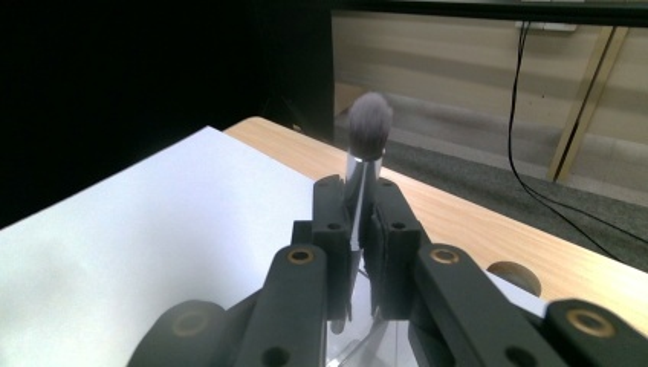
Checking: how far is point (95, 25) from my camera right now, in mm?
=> 735mm
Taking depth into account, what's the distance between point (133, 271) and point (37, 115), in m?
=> 0.587m
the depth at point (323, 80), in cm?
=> 134.1cm
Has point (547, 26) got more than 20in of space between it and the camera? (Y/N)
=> Y
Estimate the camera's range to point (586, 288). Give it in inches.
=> 12.3in
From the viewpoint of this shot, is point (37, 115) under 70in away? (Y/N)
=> Y
